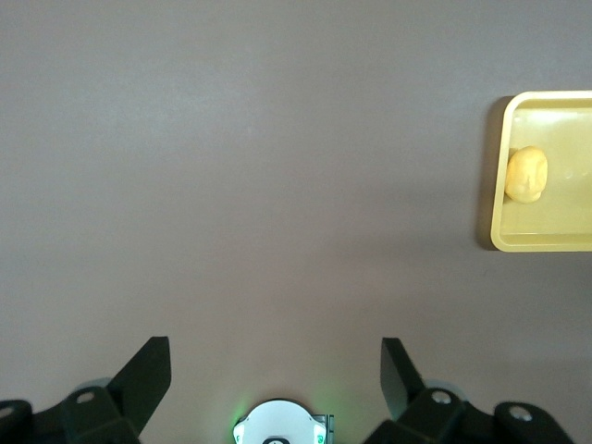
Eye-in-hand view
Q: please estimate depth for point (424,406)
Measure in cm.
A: The camera is 10.2 centimeters from point (424,406).
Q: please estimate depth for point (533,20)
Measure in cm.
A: The camera is 54.4 centimeters from point (533,20).
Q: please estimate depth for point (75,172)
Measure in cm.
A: The camera is 61.4 centimeters from point (75,172).
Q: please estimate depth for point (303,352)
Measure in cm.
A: The camera is 68.1 centimeters from point (303,352).
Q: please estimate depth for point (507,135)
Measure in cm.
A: The camera is 56.7 centimeters from point (507,135).
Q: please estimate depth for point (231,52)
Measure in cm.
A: The camera is 56.3 centimeters from point (231,52).
